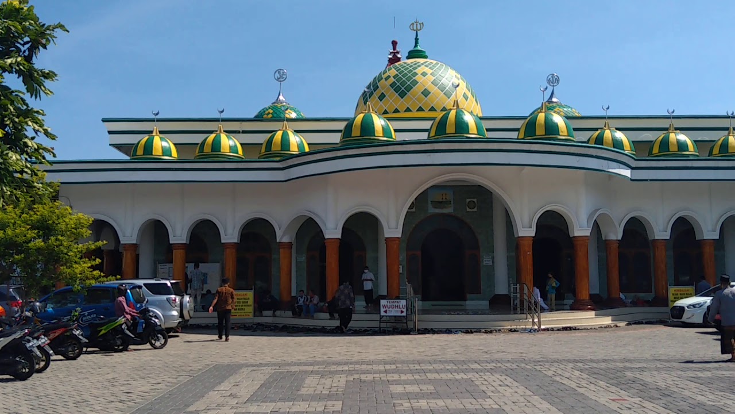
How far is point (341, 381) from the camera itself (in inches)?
361

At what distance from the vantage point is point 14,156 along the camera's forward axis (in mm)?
10695

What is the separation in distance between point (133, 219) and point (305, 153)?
5.87 metres

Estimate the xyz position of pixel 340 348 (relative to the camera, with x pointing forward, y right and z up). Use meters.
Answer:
(13.77, -0.52, -2.73)

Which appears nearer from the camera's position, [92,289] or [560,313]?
[92,289]

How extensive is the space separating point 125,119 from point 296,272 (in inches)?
360

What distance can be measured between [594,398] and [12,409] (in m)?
6.37

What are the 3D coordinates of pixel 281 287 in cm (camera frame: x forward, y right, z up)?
(2030, -245, -228)

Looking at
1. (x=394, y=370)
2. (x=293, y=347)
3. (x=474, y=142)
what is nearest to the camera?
(x=394, y=370)

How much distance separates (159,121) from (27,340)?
1689cm

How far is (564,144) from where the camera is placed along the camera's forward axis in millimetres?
17750

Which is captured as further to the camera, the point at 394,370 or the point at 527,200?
the point at 527,200

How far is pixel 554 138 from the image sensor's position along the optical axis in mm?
19797

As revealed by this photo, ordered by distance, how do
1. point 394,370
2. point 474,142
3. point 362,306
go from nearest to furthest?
1. point 394,370
2. point 474,142
3. point 362,306

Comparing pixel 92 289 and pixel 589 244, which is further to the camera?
pixel 589 244

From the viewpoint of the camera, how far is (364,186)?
19000 millimetres

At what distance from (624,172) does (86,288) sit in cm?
1385

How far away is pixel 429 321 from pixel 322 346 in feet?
12.5

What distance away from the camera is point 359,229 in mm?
22234

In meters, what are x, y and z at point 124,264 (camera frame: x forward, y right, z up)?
(20.72, -7.06, -1.66)

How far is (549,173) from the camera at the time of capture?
18.9 meters

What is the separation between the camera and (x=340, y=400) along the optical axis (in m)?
7.85

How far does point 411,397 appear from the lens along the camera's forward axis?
311 inches
